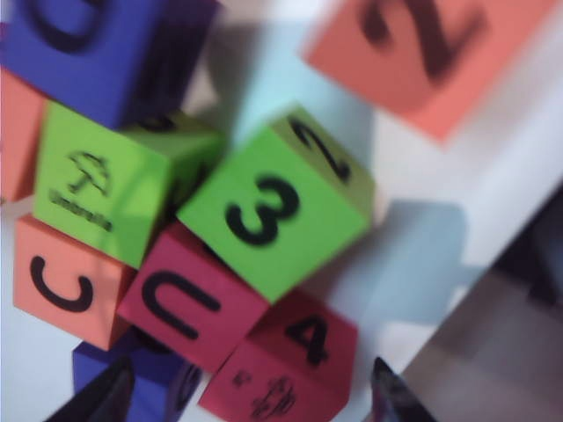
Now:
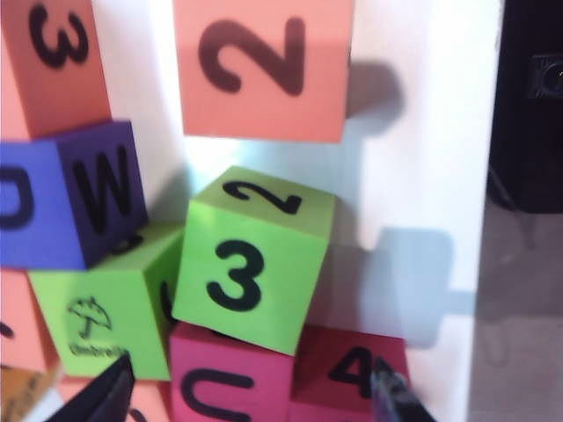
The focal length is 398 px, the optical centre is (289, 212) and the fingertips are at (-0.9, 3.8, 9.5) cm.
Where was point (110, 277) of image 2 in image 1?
[134, 149]
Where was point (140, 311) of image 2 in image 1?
[146, 195]
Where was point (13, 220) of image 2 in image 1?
[66, 40]
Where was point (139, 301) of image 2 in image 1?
[150, 185]
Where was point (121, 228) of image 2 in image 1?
[159, 105]
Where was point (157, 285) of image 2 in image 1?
[172, 179]
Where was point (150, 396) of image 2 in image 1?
[110, 275]
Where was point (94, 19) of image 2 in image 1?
out of view
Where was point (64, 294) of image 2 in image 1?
[75, 141]
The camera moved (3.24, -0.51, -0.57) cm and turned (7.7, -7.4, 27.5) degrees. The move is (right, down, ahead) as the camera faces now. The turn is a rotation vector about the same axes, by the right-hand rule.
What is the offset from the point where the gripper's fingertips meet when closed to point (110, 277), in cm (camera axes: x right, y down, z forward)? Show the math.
In image 1: (134, 149)
Lens distortion: small
Without the rotation = (134, 149) rotated by (-7.7, 7.4, -27.5) degrees = (190, 266)
Shift in x = 190 - 110 = 80 px
Pixels from centre = 190 - 289 = -99 px
Depth = (focal length * move right - pixels from centre * move ahead) / shift = (398 * 3.24 - (-99) * (-0.57)) / 80 = (1289.52 - 56.43) / 80 = 1233.09 / 80 = 15.4 cm
Right of the camera = (x - centre x) * depth / focal length = (110 - 289) * 15.4 / 398 = -6.9 cm
Down from the camera = (y - centre y) * depth / focal length = (277 - 212) * 15.4 / 398 = 2.5 cm
From the fingertips = (right, down, depth) - fingertips = (-6.9, 2.5, 15.4) - (-0.9, 3.8, 9.5) = (-6.0, -1.3, 5.9) cm
If I closed now, would that point be between the fingertips? no
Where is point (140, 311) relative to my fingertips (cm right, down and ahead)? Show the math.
In image 1: (146, 195)
Lens distortion: small
Without the rotation = (146, 195) rotated by (-7.7, 7.4, -27.5) degrees = (219, 301)
Shift in x = 219 - 140 = 79 px
Pixels from centre = 219 - 289 = -70 px
Depth = (focal length * move right - pixels from centre * move ahead) / shift = (398 * 3.24 - (-70) * (-0.57)) / 79 = (1289.52 - 39.9) / 79 = 1249.62 / 79 = 15.8 cm
Right of the camera = (x - centre x) * depth / focal length = (140 - 289) * 15.8 / 398 = -5.9 cm
Down from the camera = (y - centre y) * depth / focal length = (311 - 212) * 15.8 / 398 = 3.9 cm
From the fingertips = (right, down, depth) - fingertips = (-5.9, 3.9, 15.8) - (-0.9, 3.8, 9.5) = (-5.0, 0.1, 6.3) cm
If I closed now, would that point be between the fingertips? no
